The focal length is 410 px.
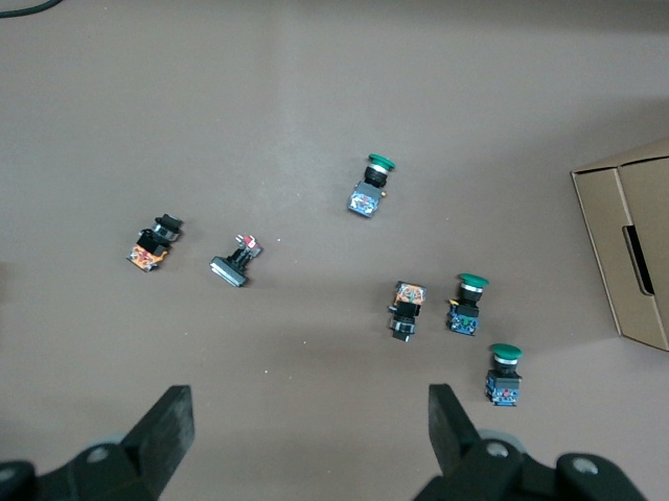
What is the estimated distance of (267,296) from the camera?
553 millimetres

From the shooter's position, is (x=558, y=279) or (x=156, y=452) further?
(x=558, y=279)

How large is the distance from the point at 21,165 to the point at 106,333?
0.251 meters

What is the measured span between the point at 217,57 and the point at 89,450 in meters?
0.533

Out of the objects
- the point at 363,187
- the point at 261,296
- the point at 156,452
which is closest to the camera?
the point at 156,452

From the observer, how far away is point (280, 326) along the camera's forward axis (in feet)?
1.825

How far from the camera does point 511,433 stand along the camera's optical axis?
1.877ft

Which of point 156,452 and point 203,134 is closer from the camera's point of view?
point 156,452

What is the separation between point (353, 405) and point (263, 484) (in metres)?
0.173

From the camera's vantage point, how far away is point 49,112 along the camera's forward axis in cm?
53.0

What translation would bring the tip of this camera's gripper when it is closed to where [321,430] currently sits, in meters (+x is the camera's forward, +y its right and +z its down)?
(0.404, -0.012, 0.192)

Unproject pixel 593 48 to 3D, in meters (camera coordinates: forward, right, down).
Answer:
(0.540, 0.345, -0.275)

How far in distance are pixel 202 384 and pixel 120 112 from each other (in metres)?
0.385

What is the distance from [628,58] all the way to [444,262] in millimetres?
370

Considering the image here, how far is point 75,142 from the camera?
53.4cm

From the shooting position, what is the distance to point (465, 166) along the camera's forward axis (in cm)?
54.7

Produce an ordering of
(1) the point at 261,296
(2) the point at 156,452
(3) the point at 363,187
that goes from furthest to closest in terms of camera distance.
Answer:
(1) the point at 261,296
(3) the point at 363,187
(2) the point at 156,452

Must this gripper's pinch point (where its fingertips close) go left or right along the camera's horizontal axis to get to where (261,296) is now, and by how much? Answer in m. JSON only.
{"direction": "left", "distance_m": 0.092}

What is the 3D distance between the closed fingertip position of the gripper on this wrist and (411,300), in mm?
383

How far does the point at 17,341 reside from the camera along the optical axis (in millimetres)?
550

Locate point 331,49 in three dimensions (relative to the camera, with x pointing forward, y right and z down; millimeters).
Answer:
(533, -7, -269)

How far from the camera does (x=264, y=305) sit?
21.80 inches

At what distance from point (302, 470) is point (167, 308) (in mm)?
297

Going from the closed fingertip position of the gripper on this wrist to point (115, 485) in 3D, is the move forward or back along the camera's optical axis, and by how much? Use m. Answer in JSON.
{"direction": "back", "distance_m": 0.069}

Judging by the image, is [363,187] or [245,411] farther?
[245,411]

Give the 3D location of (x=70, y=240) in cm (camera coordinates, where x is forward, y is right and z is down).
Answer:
(54.2, -36.1, -1.6)

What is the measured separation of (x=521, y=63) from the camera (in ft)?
1.769
